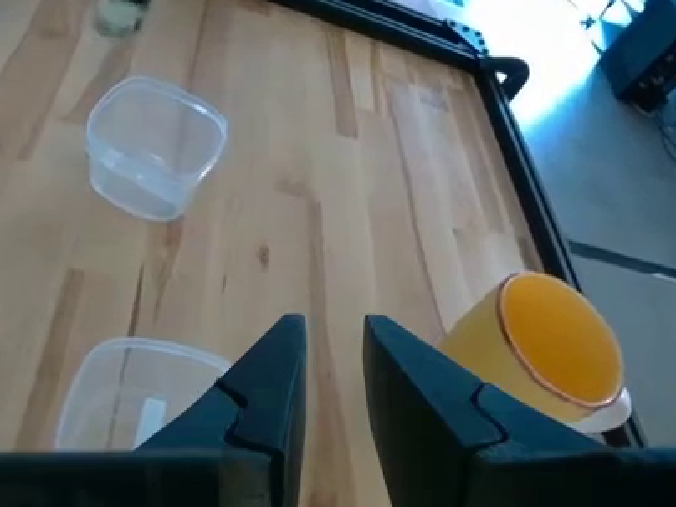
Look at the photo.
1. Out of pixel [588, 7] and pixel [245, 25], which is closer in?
pixel [245, 25]
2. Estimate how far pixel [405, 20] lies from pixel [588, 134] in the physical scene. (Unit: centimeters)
245 centimetres
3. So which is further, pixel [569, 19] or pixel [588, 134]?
pixel [569, 19]
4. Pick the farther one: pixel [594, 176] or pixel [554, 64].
pixel [554, 64]
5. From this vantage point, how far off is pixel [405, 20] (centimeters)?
70 centimetres
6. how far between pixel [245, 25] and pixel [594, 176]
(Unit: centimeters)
239 centimetres
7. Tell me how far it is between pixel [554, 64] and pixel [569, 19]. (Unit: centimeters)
82 centimetres
